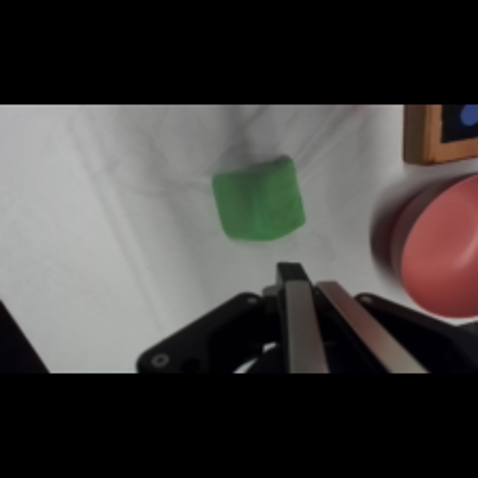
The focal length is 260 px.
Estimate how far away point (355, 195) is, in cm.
32.3
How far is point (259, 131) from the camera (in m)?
0.294
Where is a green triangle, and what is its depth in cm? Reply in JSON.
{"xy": [259, 199], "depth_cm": 27.4}
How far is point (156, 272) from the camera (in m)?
0.348
